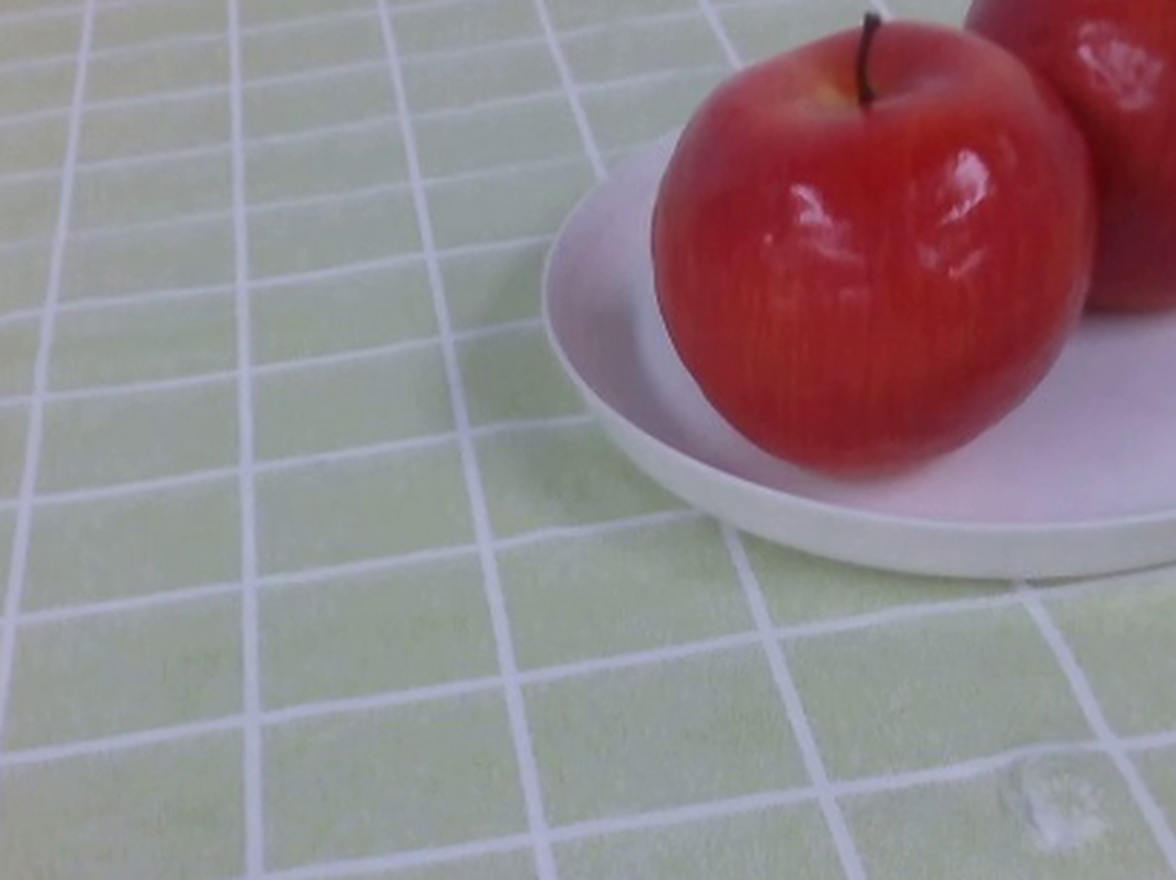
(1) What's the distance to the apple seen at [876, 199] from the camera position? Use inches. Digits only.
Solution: 11.8
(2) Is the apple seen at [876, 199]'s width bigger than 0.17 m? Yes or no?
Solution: No.
